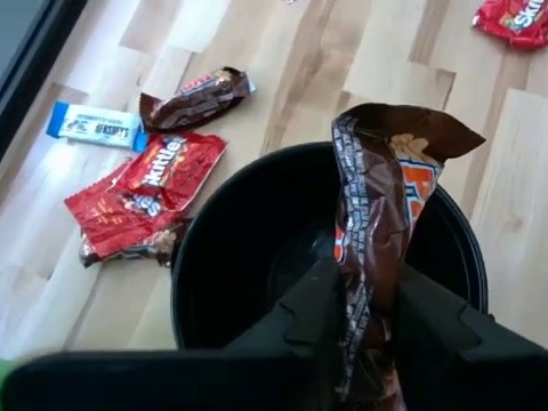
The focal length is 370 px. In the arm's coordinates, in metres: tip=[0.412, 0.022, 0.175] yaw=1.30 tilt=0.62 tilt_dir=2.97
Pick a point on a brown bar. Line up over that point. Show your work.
Brown bar: at (372, 216)
Spot straight below the gripper: (361, 273)
Offset right in the image ≈ 0.003 m
Offset up in the image ≈ 0.012 m
Image right, in the arm's axes = (cos(yaw), sin(yaw)) = (cos(1.30), sin(1.30)) = (0.267, 0.964)
Image up, in the arm's axes = (-sin(yaw), cos(yaw)) = (-0.964, 0.267)
Move = offset right × image right + offset up × image up = 0.003 × (0.267, 0.964) + 0.012 × (-0.964, 0.267) = (-0.011, 0.006) m
Goal = tip + move = (0.412, 0.022) + (-0.011, 0.006) = (0.401, 0.028) m
Length of the move = √((-0.011)² + 0.006²) = 0.013 m
Lined up to begin with (within 0.02 m)? 0.013 < 0.02, so yes
